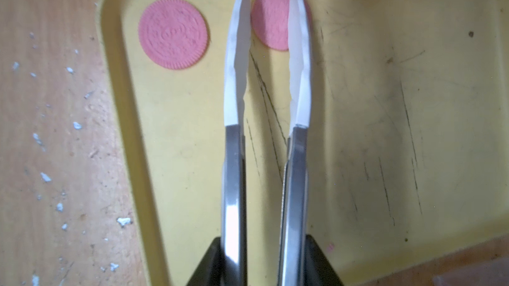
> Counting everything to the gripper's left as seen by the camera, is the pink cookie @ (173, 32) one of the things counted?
yes
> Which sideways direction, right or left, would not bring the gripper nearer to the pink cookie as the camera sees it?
right
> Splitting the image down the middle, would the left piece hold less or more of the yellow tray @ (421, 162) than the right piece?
less
